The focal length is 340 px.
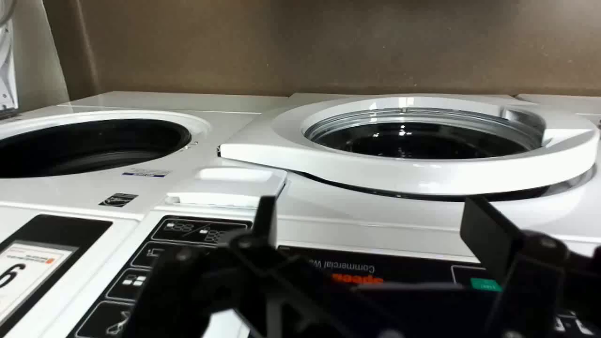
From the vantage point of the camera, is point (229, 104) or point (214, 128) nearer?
point (214, 128)

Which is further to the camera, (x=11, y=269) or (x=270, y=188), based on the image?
(x=270, y=188)

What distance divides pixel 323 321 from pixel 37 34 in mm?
1232

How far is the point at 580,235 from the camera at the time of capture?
14.20 inches

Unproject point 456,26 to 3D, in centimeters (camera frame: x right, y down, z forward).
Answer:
(40.9, -38.7, 92.4)

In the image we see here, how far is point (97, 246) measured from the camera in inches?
14.24

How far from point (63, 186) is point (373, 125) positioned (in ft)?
1.960

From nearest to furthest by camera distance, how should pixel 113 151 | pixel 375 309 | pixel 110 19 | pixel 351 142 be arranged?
pixel 375 309 → pixel 351 142 → pixel 113 151 → pixel 110 19

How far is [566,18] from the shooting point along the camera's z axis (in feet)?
2.885

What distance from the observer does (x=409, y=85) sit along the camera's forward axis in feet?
3.282

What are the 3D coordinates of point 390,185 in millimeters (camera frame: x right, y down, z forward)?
(115, 19, 456)

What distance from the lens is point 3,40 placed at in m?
0.817

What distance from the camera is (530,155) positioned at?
1.440 feet

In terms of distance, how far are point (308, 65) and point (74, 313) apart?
2.891ft

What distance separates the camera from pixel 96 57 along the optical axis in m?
1.125

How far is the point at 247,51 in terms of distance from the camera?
1.036 meters

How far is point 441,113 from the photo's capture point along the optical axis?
76.0cm

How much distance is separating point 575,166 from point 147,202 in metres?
0.559

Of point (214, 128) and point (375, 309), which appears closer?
point (375, 309)

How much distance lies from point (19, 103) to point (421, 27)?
3.645ft

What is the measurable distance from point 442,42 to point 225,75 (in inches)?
25.17

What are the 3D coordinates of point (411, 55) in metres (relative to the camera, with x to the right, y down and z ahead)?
(0.302, -0.325, 0.970)

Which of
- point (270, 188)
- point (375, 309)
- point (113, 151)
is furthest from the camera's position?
point (113, 151)
